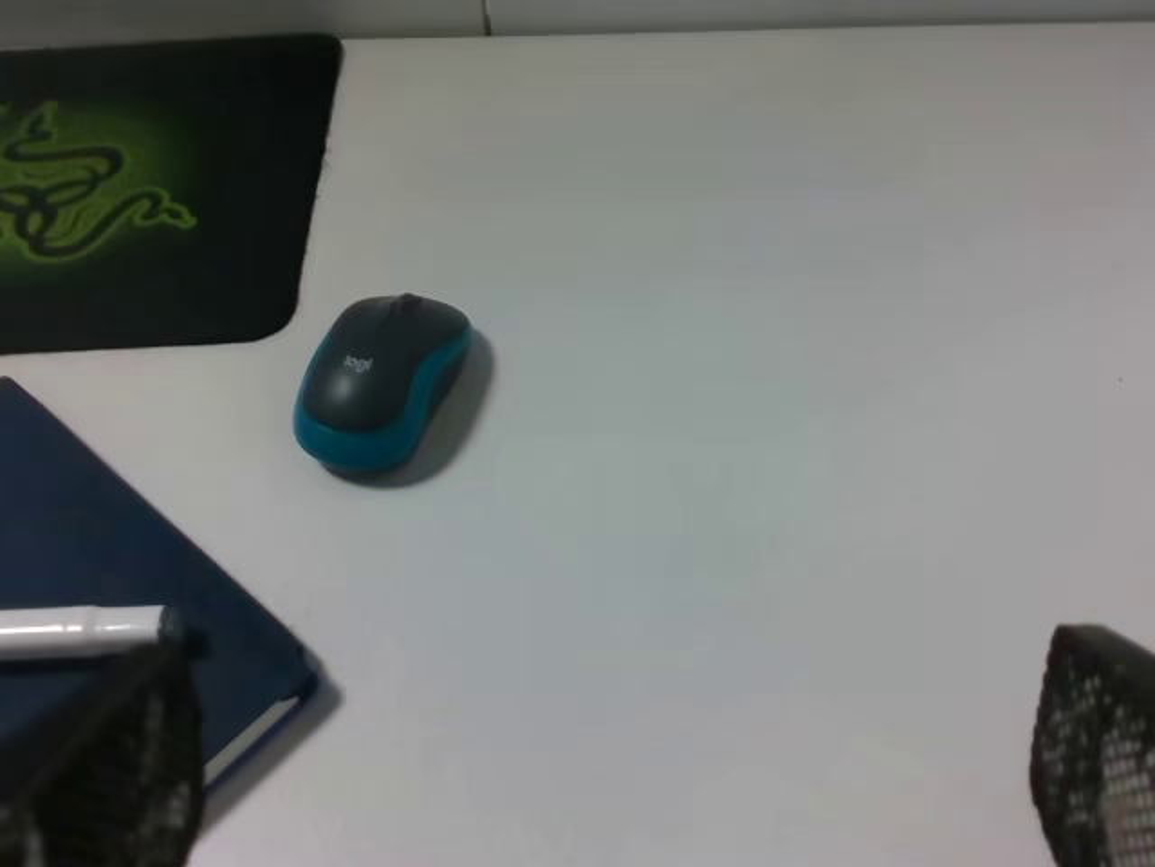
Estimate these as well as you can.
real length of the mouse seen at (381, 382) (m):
0.083
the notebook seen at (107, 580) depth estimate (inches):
16.3
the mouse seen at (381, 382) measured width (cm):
5.5
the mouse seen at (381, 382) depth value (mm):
431
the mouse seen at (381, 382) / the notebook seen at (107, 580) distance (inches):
5.0
